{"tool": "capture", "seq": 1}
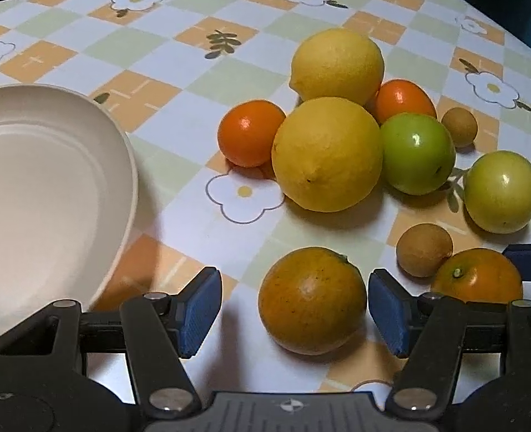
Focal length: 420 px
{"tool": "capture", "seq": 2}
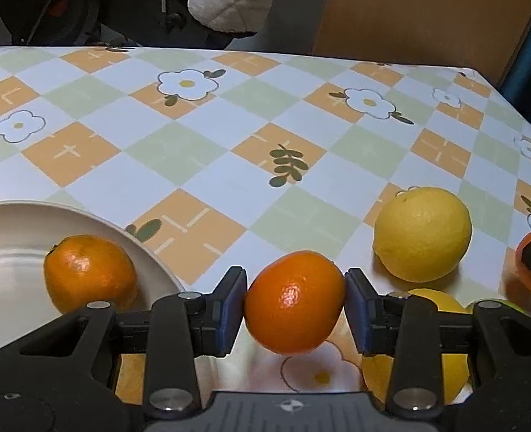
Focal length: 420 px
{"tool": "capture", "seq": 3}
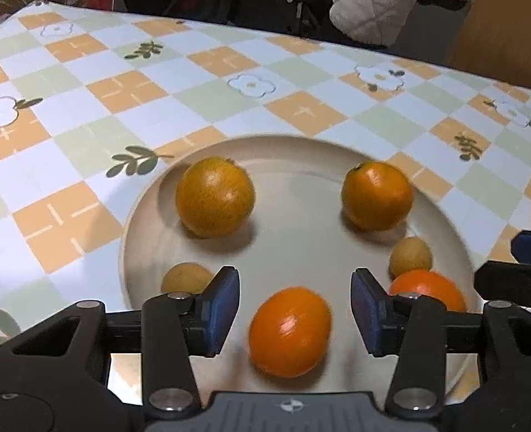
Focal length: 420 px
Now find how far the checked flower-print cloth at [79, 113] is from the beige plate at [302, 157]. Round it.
about 18 cm
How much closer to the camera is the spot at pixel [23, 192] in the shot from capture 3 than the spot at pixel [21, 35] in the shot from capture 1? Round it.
8 cm
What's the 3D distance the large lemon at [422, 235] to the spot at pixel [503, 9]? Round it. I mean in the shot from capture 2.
about 50 cm
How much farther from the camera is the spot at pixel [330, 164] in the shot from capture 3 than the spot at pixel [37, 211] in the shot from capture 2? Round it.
8 cm
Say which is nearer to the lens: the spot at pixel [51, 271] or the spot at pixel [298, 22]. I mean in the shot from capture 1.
the spot at pixel [51, 271]
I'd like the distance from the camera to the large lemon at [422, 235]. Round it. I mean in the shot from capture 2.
about 22 cm
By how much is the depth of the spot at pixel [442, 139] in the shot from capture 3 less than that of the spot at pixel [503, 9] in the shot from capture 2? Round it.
13 cm
